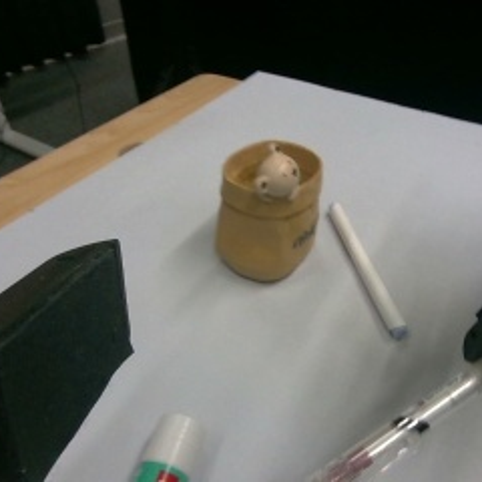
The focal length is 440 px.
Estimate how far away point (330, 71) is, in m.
1.075
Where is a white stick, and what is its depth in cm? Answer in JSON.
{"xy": [366, 272], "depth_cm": 33.2}
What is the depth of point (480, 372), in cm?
19.4
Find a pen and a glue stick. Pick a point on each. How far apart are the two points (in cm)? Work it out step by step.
Pen: pixel (406, 426), depth ~ 18.0 cm
Glue stick: pixel (167, 452), depth ~ 20.7 cm
Offset in the image plane ~ 11.0 cm
Depth offset = 20.7 - 18.0 = 2.7 cm
Total distance = sqrt(offset in the image plane**2 + depth offset**2) = sqrt(11.0**2 + 2.7**2) = 11.3 cm
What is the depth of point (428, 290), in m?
0.336
